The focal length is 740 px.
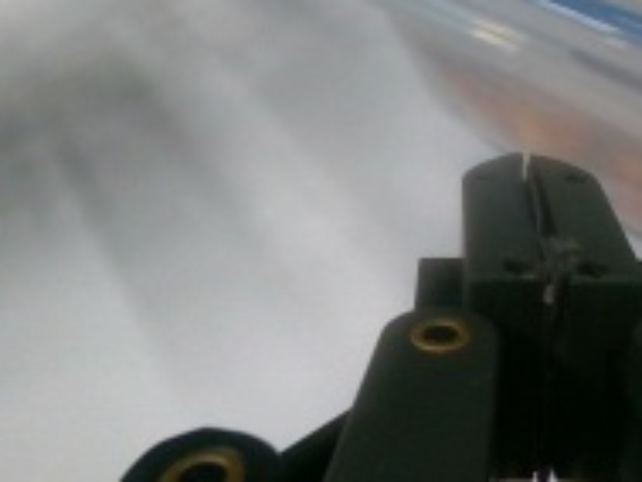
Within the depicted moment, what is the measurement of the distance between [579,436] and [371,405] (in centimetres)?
2.9

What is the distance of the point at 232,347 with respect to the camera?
0.20 meters

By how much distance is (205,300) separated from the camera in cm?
21.5

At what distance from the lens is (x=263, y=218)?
223 millimetres

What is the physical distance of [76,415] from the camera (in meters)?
0.21

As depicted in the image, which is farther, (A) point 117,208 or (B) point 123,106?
(B) point 123,106

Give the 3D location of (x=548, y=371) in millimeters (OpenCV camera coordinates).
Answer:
(25, 14, 79)

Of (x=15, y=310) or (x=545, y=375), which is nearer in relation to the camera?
(x=545, y=375)

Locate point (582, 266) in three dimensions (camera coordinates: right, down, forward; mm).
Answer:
(29, 3, 78)

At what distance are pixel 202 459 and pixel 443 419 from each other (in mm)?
20

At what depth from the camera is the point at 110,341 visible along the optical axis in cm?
22.1

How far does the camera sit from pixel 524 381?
7.9 cm

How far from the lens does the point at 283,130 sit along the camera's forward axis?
24.1 centimetres

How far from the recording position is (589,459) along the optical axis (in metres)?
0.08

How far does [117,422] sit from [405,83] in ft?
0.41

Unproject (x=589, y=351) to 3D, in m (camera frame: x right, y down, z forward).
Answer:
(0.029, 0.012, 0.076)

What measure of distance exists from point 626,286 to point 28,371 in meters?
0.19

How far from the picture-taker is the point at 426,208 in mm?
200

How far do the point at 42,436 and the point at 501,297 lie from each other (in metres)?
0.17

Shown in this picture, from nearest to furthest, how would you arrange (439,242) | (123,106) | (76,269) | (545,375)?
(545,375)
(439,242)
(76,269)
(123,106)

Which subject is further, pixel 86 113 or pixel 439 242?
pixel 86 113

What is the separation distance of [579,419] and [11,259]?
0.726 feet

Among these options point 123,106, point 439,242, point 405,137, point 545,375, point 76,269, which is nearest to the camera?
point 545,375
